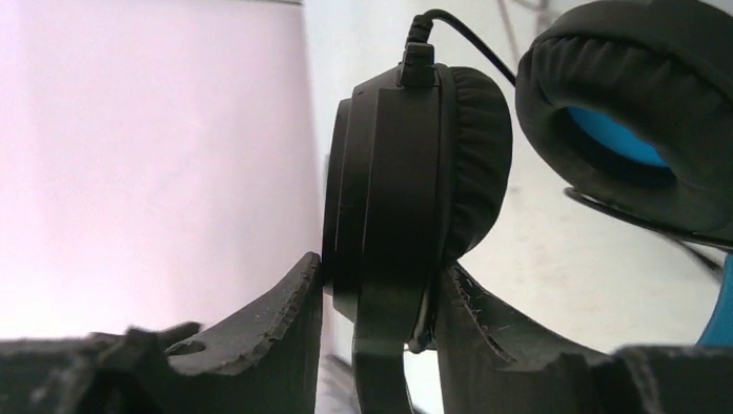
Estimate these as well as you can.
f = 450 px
In this image, the depth of the surface at 98,151 is roughly 763 mm.
Judging by eye, the surface at 350,267 is 130 mm from the camera.
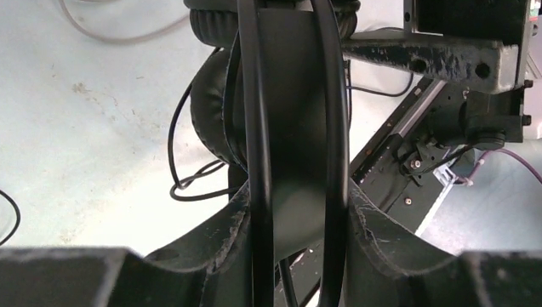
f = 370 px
In this image, the depth of the surface at 202,209 is roughly 409 mm.
Judging by eye, the surface at 25,240 is 347 mm from the camera.
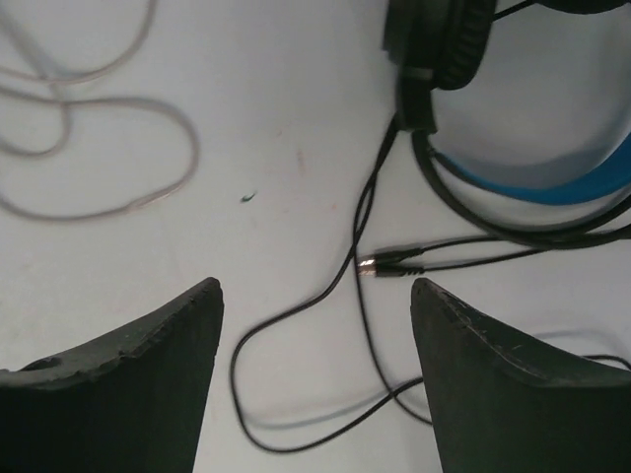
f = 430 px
In this image, the depth of the surface at 550,88 is roughly 286 mm.
Judging by eye, the surface at 313,364 is 311 mm from the camera.
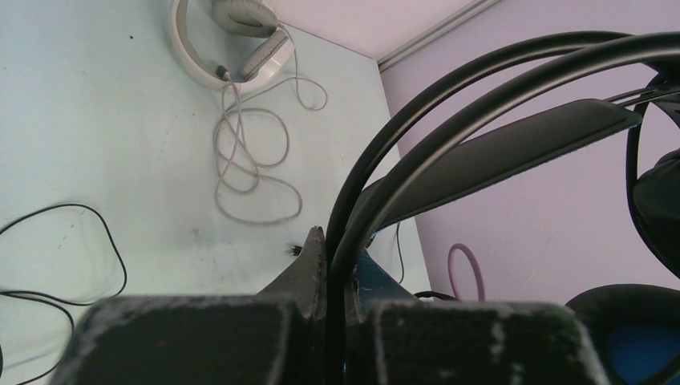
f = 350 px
In this image, the depth of the surface at 102,60 is roughly 469 mm.
Judging by eye, the surface at 157,229 is 467 mm from the camera.
